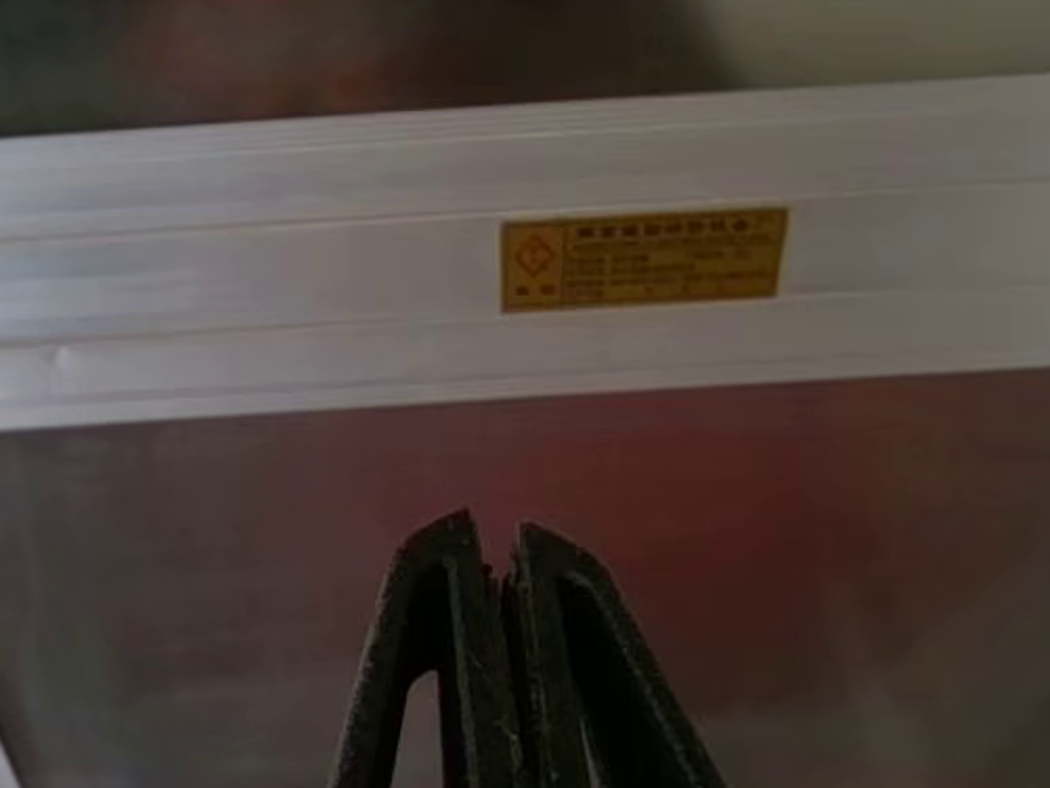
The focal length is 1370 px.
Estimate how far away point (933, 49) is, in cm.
40.1
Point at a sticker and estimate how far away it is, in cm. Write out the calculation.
Location: (686, 254)
Endpoints: (501, 267), (782, 251)
Size in pixels = sqrt((782 - 501)^2 + (267 - 251)^2) = 281 px
Actual size ≈ 9.2 cm
Distance from the camera = focal length * actual size / size in pixels = 1370 * 9.2 / 281 = 44.9 cm
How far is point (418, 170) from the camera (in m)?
0.430
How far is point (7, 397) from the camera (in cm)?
49.4
